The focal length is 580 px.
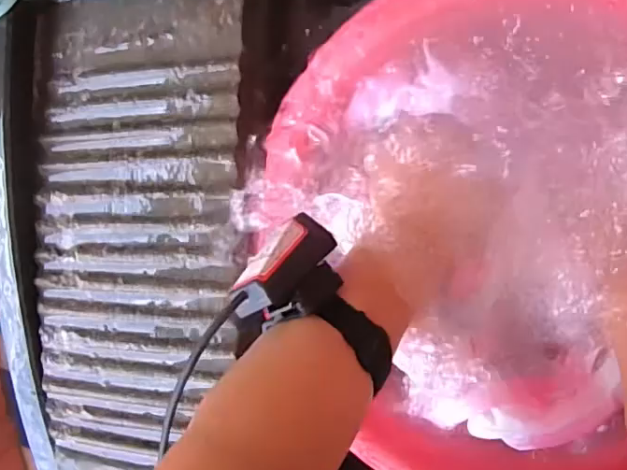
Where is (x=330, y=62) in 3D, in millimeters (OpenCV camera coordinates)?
(9, -123, 397)

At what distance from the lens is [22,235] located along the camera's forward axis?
466 millimetres

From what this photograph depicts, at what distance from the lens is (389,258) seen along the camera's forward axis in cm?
35.8

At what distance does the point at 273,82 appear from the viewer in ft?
1.504

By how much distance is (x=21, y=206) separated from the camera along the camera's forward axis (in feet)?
1.520

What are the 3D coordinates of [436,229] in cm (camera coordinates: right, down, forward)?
(8.7, -0.4, 39.8)

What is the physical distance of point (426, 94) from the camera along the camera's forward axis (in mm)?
388

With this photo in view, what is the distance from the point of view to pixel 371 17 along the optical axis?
0.383 metres

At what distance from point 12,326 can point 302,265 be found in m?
0.312

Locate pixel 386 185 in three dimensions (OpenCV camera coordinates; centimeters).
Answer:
(5.2, -3.6, 40.8)

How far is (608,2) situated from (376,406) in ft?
1.236

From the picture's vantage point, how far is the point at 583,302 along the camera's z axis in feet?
1.198

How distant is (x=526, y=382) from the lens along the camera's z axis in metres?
0.407

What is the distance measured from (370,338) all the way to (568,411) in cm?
17.5

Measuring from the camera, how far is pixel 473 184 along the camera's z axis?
388 millimetres

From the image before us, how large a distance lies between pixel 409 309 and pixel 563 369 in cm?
14.7
